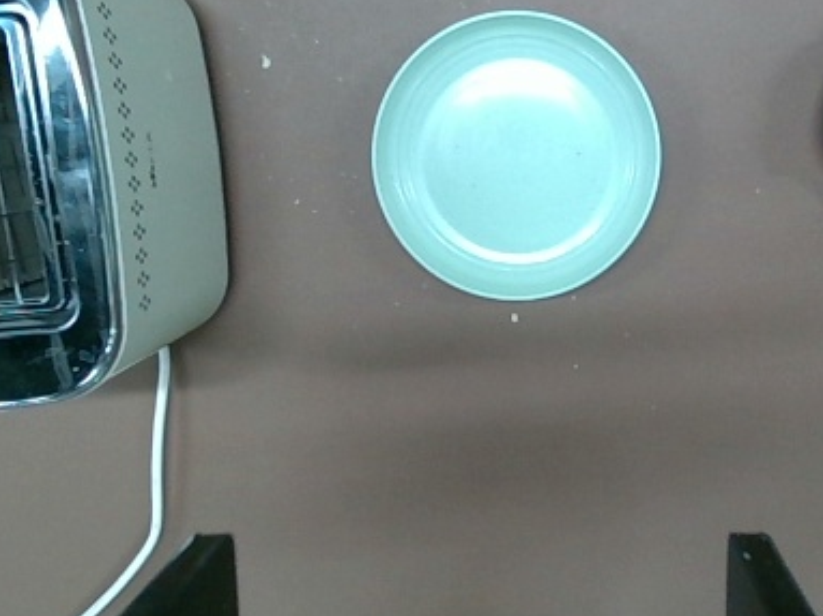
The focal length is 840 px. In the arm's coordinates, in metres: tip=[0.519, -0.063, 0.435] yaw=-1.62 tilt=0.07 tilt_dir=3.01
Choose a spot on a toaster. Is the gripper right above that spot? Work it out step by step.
Toaster: pixel (54, 61)
Spot straight below the gripper: (526, 228)
Gap right in the image ≈ -0.226 m
Gap up in the image ≈ 0.113 m
Image right, in the arm's axes = (cos(yaw), sin(yaw)) = (cos(-1.62), sin(-1.62)) = (-0.049, -0.999)
Image up, in the arm's axes = (-sin(yaw), cos(yaw)) = (0.999, -0.049)
Move = gap right * image right + gap up * image up = -0.226 * (-0.049, -0.999) + 0.113 * (0.999, -0.049) = (0.124, 0.220) m
New position = tip + move = (0.519, -0.063) + (0.124, 0.220) = (0.643, 0.157) m
Length of the move = sqrt(0.124^2 + 0.220^2) = 0.253 m
Lined up (within 0.02 m)? 0.253 >= 0.02, so no
